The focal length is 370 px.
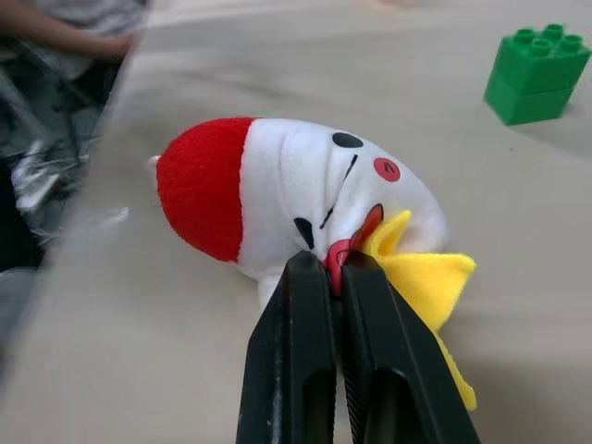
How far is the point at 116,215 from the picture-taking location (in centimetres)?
18.5

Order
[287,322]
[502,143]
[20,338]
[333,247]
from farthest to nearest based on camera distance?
[502,143]
[20,338]
[333,247]
[287,322]

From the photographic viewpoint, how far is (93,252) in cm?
17.0

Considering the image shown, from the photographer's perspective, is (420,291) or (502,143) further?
(502,143)

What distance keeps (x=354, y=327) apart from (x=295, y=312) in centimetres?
1.1

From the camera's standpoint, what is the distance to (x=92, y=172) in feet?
0.699

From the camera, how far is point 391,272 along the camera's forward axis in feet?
0.327

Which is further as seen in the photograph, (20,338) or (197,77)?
(197,77)

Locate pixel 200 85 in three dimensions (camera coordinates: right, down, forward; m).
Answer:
(-0.067, -0.101, 0.270)

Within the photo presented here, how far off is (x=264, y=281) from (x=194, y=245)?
2.4 cm

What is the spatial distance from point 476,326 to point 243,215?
0.089 m

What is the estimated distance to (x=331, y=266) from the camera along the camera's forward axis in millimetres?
89

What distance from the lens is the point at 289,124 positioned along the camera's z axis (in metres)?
0.106

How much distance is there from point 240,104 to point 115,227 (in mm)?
117

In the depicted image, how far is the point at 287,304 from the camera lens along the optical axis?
7.1 cm

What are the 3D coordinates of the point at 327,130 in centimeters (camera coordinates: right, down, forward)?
(1.1, -2.7, 10.7)

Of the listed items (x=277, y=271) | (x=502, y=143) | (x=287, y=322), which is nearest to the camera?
(x=287, y=322)

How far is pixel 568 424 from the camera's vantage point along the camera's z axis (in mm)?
104

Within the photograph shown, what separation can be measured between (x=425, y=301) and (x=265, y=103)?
183 millimetres

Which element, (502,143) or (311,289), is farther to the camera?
(502,143)

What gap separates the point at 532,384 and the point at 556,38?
174mm

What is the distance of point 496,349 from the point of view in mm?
120

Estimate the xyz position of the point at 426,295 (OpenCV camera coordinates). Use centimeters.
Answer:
(3.6, 2.0, 9.8)
